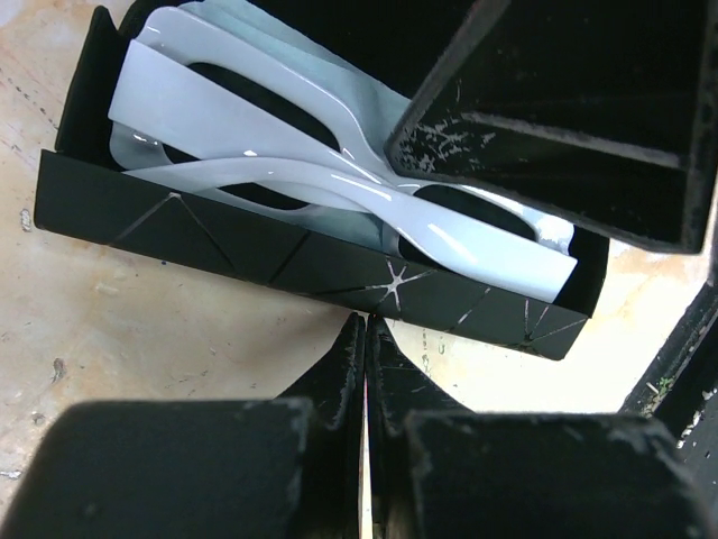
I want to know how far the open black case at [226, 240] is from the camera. 0.109m
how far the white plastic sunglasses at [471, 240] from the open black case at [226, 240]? 0.070m
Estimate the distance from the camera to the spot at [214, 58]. 0.113m
